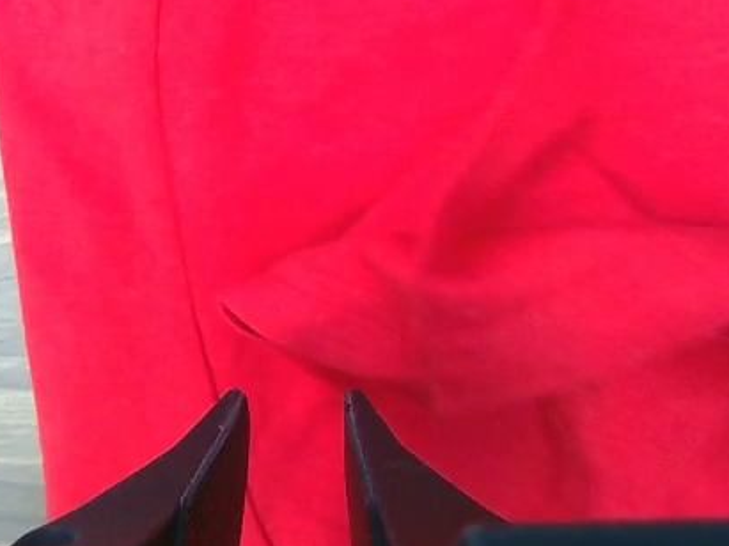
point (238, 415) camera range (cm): 13.0
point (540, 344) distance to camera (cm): 16.9
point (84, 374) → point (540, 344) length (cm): 13.3
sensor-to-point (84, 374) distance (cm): 20.5
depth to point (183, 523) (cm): 8.1
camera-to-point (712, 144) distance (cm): 16.8
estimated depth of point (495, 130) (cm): 17.4
